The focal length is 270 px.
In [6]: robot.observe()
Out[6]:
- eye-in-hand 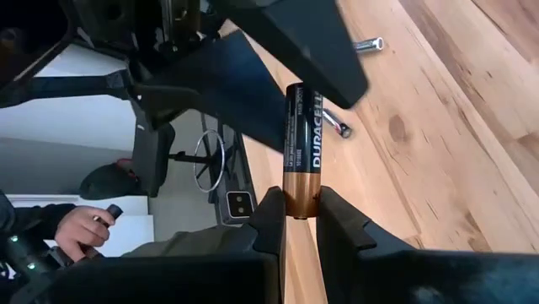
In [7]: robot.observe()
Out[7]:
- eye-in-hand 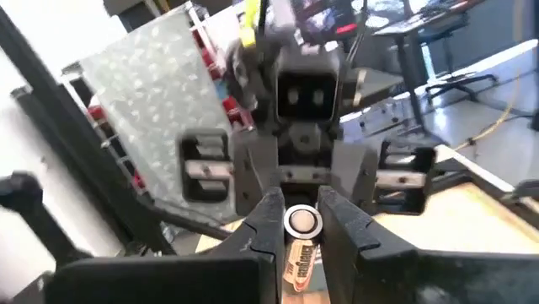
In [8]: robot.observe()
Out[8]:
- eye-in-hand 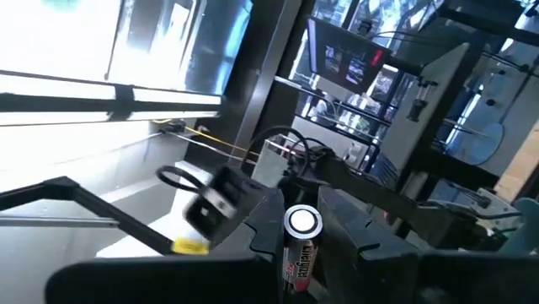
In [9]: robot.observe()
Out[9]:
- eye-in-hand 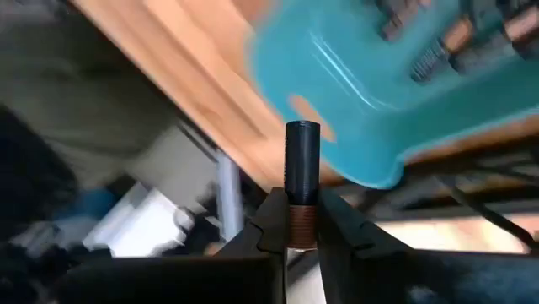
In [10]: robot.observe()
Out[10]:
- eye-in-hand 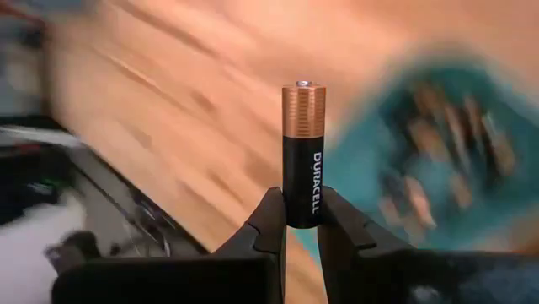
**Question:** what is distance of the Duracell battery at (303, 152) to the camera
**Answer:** ~8.9 cm

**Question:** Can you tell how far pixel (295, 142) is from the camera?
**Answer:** ~8.9 cm

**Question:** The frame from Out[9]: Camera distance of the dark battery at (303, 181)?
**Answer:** ~9.6 cm

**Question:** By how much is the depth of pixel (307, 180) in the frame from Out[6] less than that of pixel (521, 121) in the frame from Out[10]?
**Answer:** 12.6 cm

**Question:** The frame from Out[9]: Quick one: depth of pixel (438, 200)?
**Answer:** ~27.3 cm

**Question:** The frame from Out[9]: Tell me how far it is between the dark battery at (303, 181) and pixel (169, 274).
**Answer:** ~6.5 cm

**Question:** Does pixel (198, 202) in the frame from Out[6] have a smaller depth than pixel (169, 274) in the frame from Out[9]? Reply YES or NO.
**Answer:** NO

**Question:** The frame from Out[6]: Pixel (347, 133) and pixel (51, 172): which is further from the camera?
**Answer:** pixel (51, 172)

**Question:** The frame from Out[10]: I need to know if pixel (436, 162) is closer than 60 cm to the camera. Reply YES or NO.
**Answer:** YES

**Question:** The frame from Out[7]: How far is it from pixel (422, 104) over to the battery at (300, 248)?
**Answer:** ~339.5 cm

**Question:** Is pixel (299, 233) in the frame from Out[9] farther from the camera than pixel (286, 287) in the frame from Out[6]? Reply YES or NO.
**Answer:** NO

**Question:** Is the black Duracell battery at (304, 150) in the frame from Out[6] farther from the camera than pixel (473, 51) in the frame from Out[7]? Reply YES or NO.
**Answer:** NO

